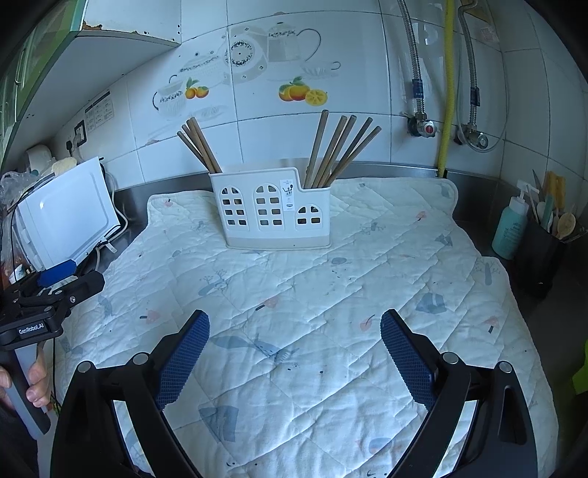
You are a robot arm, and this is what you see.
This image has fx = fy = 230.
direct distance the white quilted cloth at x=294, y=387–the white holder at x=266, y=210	25.8 cm
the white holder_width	18.7 cm
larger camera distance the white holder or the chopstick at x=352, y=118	The white holder
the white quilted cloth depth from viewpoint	19.0 cm
